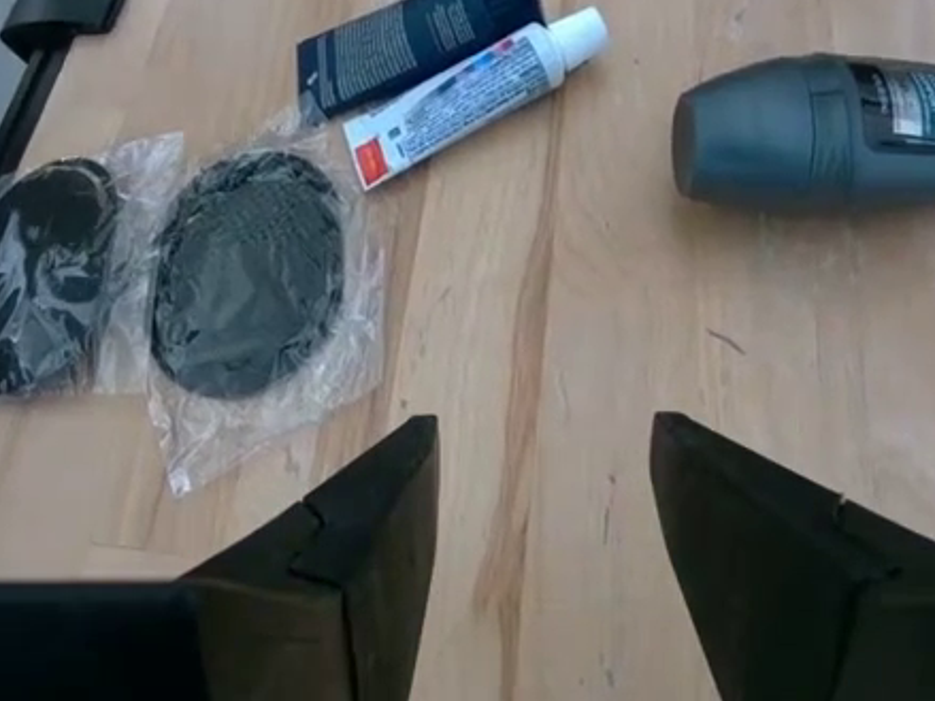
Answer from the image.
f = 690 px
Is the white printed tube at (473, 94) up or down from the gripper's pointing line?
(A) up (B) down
A
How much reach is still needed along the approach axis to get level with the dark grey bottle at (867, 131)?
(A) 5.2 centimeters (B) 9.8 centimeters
B
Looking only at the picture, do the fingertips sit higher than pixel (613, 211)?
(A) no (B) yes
A
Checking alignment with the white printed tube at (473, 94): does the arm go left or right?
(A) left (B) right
A
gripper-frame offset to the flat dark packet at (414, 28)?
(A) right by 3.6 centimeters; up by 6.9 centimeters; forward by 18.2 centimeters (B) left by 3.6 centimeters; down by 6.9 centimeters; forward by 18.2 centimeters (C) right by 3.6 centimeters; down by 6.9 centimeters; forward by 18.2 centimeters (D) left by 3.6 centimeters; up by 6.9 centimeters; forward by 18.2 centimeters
D
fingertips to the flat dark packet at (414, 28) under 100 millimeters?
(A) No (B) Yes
A
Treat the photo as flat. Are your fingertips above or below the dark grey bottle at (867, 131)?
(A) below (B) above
A
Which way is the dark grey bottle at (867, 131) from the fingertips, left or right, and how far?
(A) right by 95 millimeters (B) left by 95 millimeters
A
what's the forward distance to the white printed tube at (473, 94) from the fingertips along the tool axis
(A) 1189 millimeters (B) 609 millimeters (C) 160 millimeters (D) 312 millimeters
C
